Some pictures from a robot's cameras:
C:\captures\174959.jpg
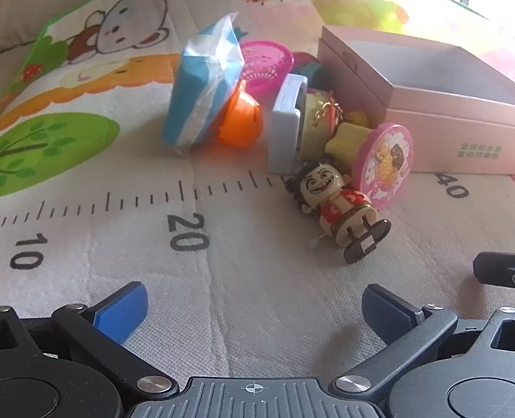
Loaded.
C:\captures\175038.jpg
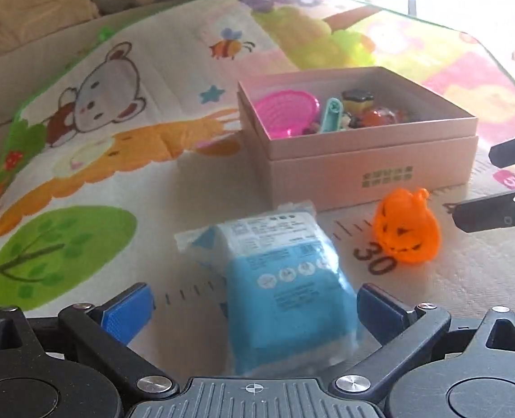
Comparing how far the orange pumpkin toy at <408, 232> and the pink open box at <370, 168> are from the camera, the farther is the pink open box.
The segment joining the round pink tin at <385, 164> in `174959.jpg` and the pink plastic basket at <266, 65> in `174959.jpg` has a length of 190 mm.
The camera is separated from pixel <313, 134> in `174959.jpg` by 219 mm.
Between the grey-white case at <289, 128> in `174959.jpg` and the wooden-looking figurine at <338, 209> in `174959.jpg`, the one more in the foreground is the wooden-looking figurine.
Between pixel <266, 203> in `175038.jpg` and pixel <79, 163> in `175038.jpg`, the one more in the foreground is pixel <266, 203> in `175038.jpg`.
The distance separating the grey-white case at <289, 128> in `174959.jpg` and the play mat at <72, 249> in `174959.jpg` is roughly 152 mm.
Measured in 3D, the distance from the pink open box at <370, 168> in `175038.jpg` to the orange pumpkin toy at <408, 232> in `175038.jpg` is 68 mm.
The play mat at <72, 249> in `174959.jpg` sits 173 mm from the camera.
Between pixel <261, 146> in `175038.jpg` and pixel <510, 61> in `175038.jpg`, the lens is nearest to pixel <261, 146> in `175038.jpg`.
